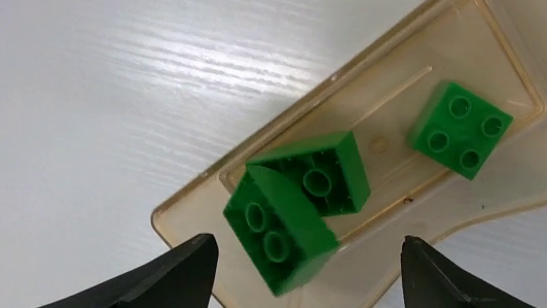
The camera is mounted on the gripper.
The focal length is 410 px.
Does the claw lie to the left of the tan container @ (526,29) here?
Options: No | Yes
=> Yes
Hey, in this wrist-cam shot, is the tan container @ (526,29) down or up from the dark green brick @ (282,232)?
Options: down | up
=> up
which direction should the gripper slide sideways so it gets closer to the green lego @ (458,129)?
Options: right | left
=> right
